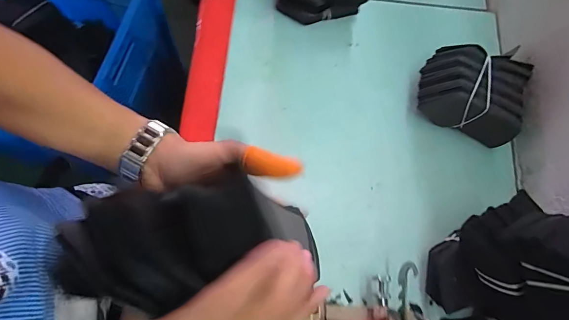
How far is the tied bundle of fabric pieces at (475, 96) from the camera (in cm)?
54.3
